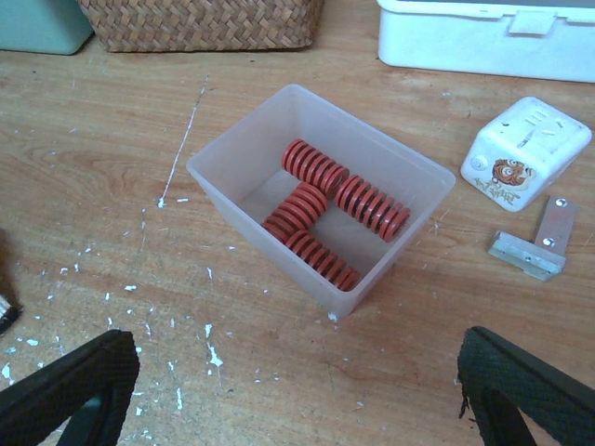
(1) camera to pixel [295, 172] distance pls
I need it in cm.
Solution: 29.7 cm
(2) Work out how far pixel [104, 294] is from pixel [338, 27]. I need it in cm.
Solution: 38.3 cm
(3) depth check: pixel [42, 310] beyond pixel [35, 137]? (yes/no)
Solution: No
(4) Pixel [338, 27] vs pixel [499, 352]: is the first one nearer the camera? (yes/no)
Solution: No
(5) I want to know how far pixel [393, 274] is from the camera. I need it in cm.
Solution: 26.7 cm
